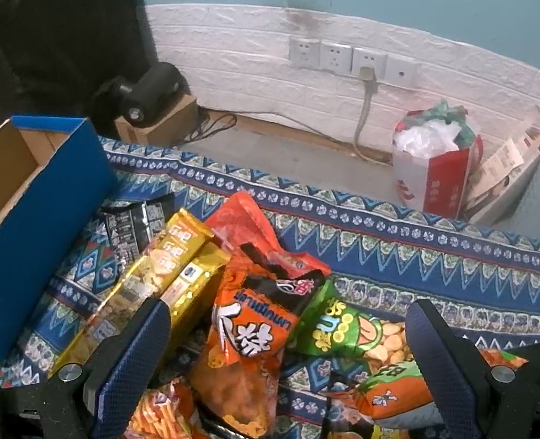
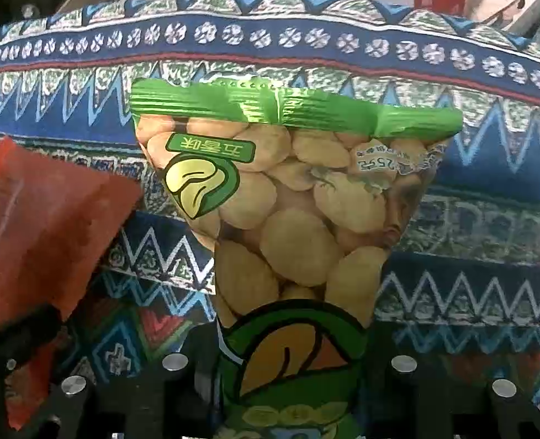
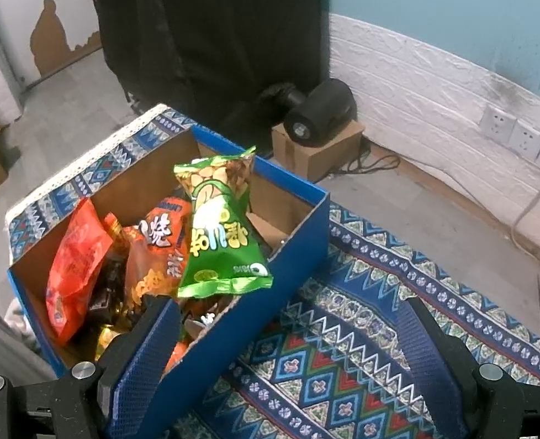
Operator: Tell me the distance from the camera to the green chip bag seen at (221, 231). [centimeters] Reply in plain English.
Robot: In camera coordinates, the green chip bag seen at (221, 231) has a depth of 26 cm.
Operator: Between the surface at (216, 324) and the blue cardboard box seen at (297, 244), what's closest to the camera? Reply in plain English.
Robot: The surface at (216, 324) and the blue cardboard box seen at (297, 244) differ in depth, and the closer of them is the surface at (216, 324).
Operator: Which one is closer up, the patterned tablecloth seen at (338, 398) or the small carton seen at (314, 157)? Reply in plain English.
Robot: Of the patterned tablecloth seen at (338, 398) and the small carton seen at (314, 157), the shallower in depth is the patterned tablecloth.
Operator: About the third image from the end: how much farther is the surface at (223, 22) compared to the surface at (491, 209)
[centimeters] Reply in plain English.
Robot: The depth gap between the surface at (491, 209) and the farther surface at (223, 22) is 12 cm.
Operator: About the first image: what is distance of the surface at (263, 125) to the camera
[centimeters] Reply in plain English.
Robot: The depth at the surface at (263, 125) is 107 cm.
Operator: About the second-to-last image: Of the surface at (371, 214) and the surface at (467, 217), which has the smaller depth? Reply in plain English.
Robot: Looking at the surface at (371, 214) and the surface at (467, 217), the camera sits closer to the surface at (371, 214).
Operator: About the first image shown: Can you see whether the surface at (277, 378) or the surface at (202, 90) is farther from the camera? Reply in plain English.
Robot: Of the surface at (277, 378) and the surface at (202, 90), the one farther from the camera is the surface at (202, 90).
